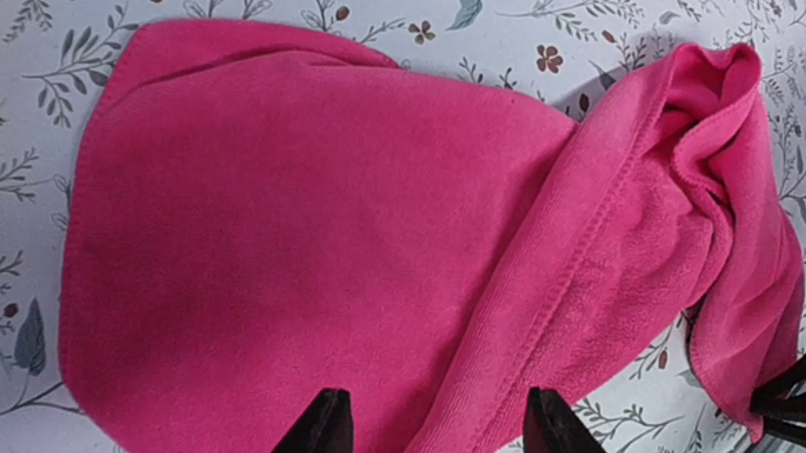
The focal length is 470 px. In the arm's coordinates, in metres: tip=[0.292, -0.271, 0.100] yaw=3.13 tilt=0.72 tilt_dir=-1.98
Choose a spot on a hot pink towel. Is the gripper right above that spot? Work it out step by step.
Hot pink towel: at (305, 216)
Spot straight below the gripper: (366, 345)
Offset right in the image ≈ -0.025 m
Offset up in the image ≈ 0.052 m
Image right, in the arm's axes = (cos(yaw), sin(yaw)) = (cos(3.13), sin(3.13)) = (-1.000, 0.012)
Image up, in the arm's axes = (-sin(yaw), cos(yaw)) = (-0.012, -1.000)
Move = offset right × image right + offset up × image up = -0.025 × (-1.000, 0.012) + 0.052 × (-0.012, -1.000) = (0.024, -0.052) m
Target = tip + move = (0.292, -0.271) + (0.024, -0.052) = (0.316, -0.323) m
Distance to move = √(0.024² + (-0.052)²) = 0.057 m
Lined up (within 0.02 m)? 0.057 ≥ 0.02, so no
